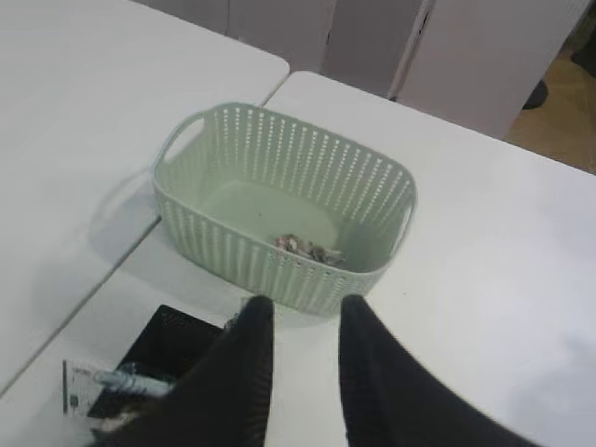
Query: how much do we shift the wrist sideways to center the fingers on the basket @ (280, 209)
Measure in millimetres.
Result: Something like 23 millimetres left.
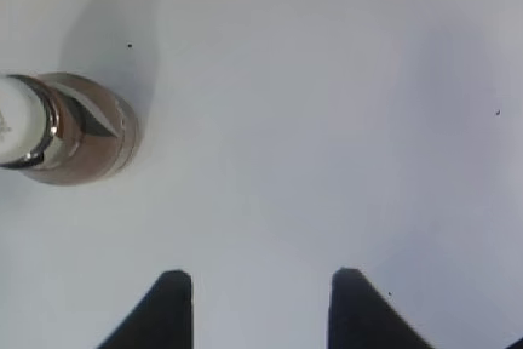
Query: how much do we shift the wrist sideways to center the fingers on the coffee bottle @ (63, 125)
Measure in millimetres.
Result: Something like 79 millimetres left.
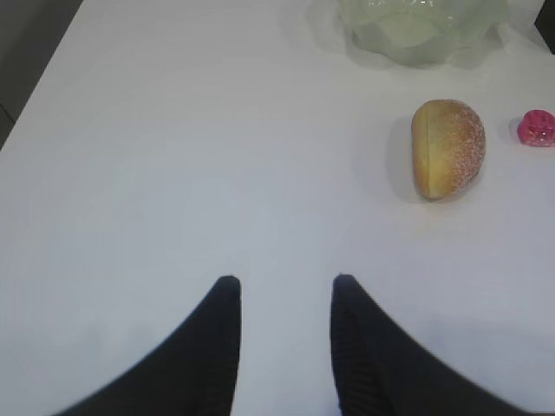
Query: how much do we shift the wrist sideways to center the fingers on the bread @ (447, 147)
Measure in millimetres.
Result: Something like 142 millimetres right.
